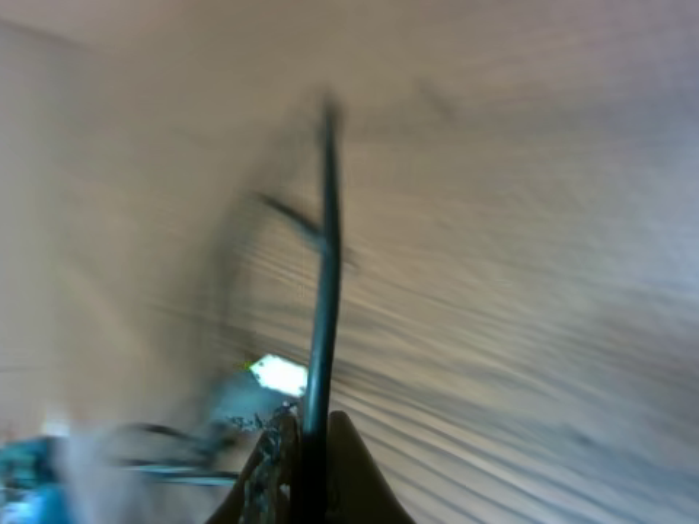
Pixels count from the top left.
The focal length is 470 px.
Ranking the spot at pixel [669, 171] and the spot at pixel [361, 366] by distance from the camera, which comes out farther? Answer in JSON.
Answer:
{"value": "spot at pixel [361, 366]"}
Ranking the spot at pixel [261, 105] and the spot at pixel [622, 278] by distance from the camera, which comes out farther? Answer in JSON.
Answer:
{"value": "spot at pixel [261, 105]"}
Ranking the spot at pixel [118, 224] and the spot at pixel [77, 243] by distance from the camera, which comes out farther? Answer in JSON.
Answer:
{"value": "spot at pixel [77, 243]"}
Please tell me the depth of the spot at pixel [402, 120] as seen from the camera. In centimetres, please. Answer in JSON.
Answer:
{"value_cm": 22}
